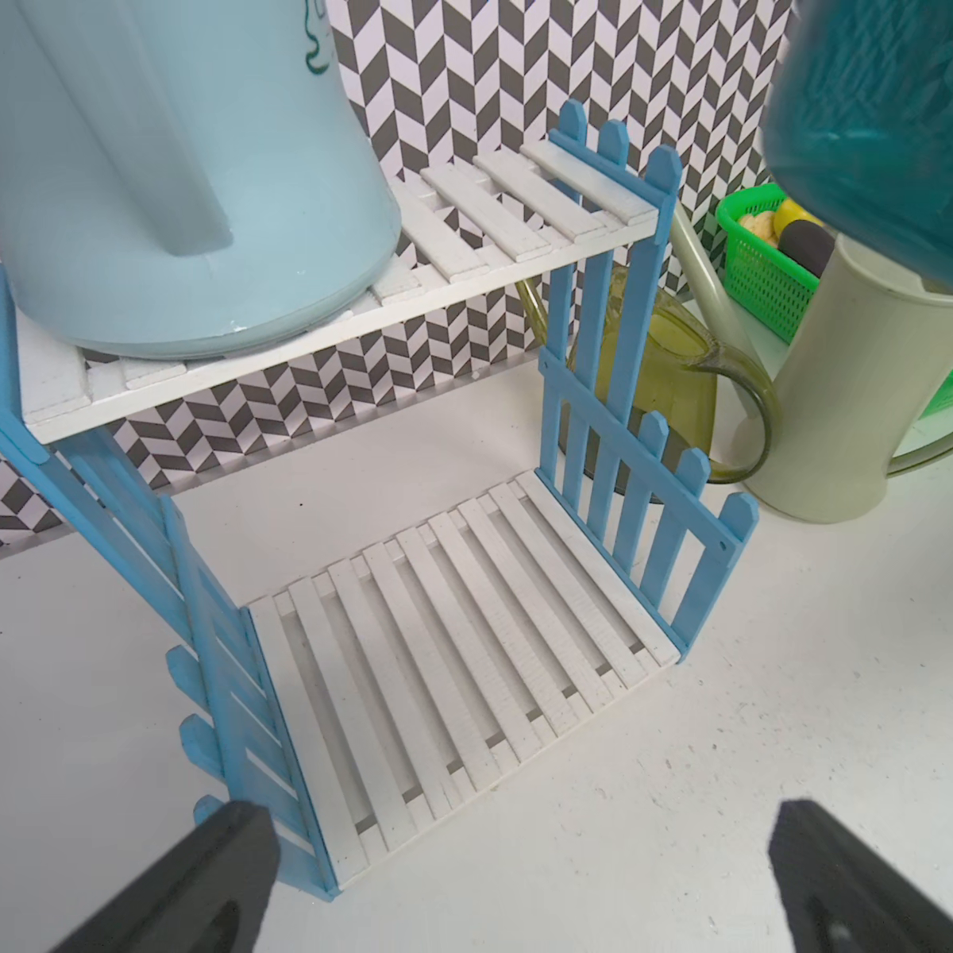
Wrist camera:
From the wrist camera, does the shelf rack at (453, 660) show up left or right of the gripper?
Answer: left
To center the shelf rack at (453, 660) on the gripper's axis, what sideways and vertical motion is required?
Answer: left by 20mm and down by 209mm
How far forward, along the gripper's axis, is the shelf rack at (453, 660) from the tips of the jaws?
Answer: 259mm
